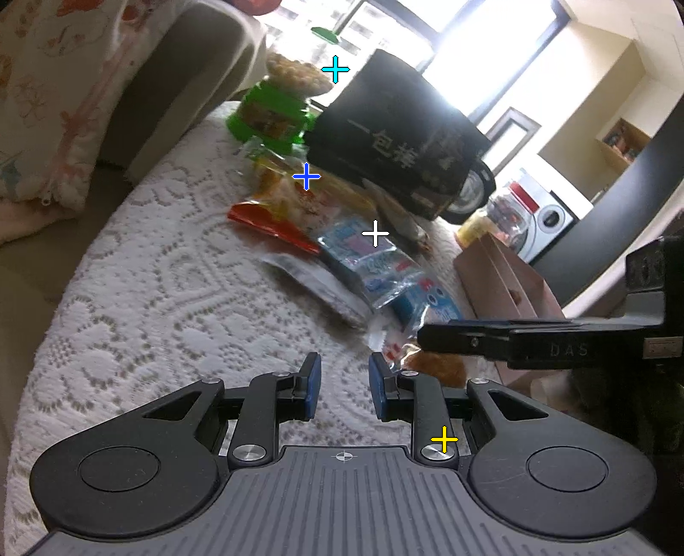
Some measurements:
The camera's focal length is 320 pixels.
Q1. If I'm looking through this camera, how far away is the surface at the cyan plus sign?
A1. Looking through the camera, the surface at the cyan plus sign is about 28.9 cm away.

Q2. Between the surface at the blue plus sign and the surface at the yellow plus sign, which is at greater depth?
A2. Between the surface at the blue plus sign and the surface at the yellow plus sign, the object deeper in the scene is the surface at the blue plus sign.

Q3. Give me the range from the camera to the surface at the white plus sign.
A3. The distance from the camera to the surface at the white plus sign comes out to 27.8 cm.

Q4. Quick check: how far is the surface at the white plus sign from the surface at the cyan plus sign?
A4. The 3D distance between the surface at the white plus sign and the surface at the cyan plus sign comes to 18.9 cm.

